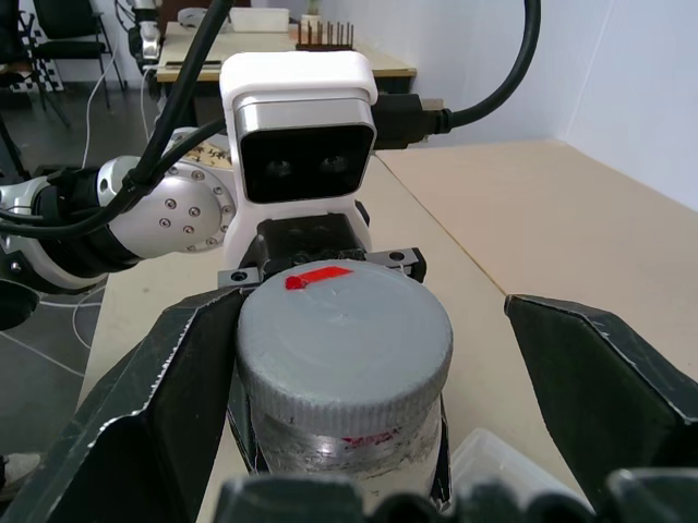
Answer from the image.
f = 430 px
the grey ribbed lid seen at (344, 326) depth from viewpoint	92 millimeters
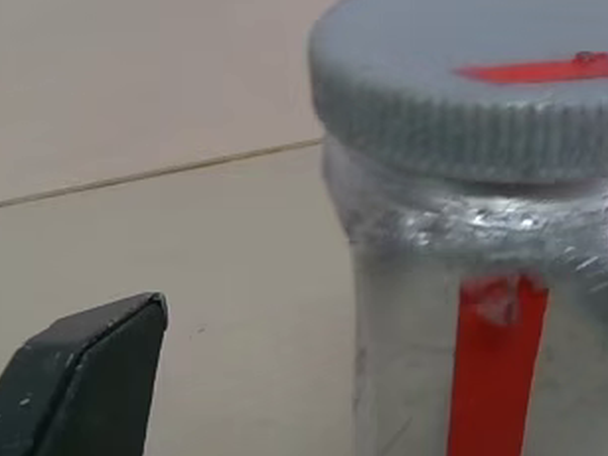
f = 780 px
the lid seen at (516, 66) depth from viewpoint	79 millimeters
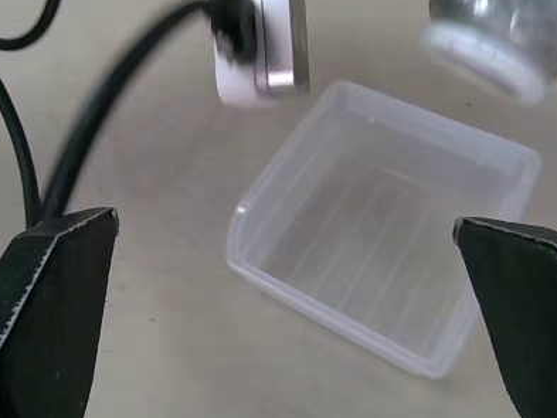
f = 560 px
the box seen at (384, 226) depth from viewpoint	283 millimeters
